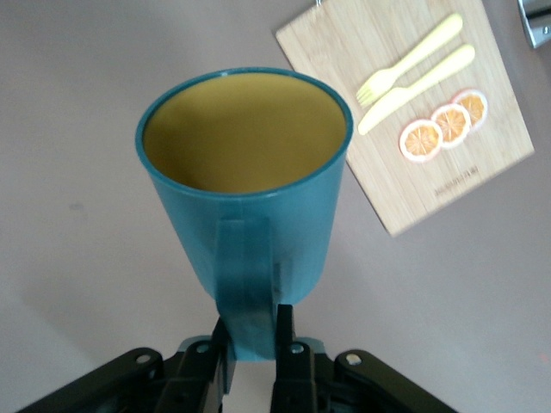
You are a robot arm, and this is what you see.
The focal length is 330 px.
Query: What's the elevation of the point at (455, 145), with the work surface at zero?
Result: approx. 1.8 cm
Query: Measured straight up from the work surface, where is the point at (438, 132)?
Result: approx. 2.1 cm
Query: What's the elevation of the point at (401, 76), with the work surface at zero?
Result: approx. 1.8 cm
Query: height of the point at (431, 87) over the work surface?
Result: approx. 1.6 cm
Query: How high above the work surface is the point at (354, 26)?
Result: approx. 1.6 cm
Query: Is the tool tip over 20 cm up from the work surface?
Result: yes
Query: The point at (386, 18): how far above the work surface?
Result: approx. 1.6 cm
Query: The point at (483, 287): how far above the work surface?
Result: approx. 0.0 cm
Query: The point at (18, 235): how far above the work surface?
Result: approx. 0.0 cm
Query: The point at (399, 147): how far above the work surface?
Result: approx. 1.7 cm
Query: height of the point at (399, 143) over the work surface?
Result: approx. 1.8 cm
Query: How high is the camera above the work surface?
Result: approx. 46.8 cm
